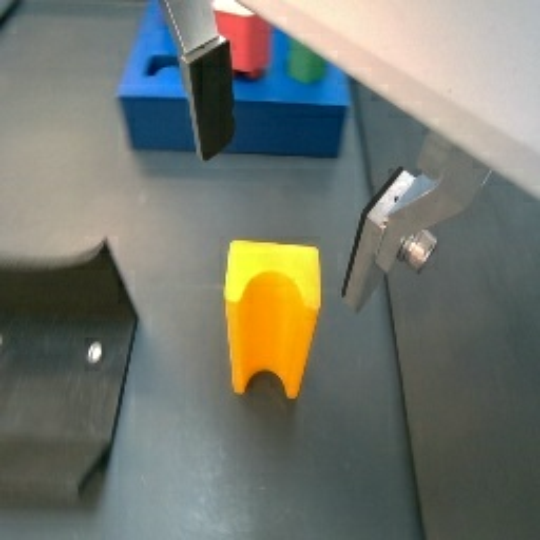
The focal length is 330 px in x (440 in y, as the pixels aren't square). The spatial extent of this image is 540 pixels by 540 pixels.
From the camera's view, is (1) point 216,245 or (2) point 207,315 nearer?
(2) point 207,315

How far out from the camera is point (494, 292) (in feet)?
0.703

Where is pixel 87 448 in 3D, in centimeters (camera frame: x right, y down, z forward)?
(-11.4, 8.7, 21.1)

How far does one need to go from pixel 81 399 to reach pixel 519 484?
27.3 cm

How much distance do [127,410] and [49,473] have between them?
0.183 ft

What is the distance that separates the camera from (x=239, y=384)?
0.767 feet

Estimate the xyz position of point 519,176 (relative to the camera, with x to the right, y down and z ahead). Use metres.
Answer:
(0.049, -0.014, 0.063)

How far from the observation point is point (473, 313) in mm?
219

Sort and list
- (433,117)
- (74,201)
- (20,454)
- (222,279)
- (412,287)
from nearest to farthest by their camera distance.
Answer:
(433,117), (20,454), (412,287), (222,279), (74,201)

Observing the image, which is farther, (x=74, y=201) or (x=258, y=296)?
(x=74, y=201)

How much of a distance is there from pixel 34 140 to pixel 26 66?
0.121 m

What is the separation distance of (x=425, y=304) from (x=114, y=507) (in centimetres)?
24.0

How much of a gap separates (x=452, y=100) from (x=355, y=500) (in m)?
0.206

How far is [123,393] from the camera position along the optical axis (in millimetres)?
241

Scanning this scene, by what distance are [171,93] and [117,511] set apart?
26.9 centimetres

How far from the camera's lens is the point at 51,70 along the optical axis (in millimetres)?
419

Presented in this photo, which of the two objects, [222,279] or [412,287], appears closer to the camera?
[412,287]

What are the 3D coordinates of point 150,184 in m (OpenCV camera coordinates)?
(-0.115, -0.065, 0.335)

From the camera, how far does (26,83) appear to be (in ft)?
1.330

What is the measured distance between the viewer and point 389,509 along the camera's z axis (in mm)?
213

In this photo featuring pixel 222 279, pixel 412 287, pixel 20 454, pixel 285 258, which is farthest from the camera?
pixel 222 279

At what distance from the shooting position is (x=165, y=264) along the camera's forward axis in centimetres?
29.2

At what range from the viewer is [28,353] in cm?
24.6
